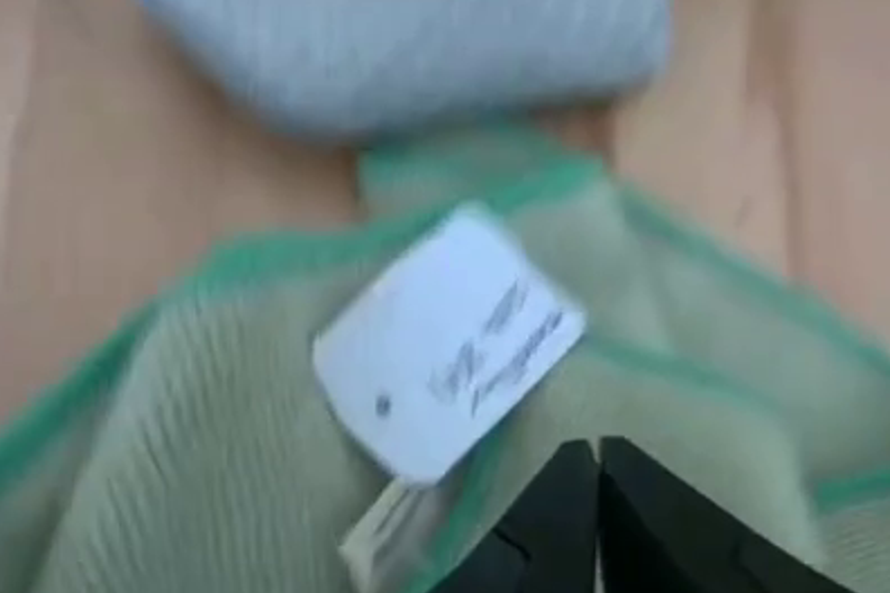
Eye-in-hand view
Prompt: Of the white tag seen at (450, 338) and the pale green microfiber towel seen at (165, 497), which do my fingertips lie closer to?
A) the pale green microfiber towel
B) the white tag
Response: B

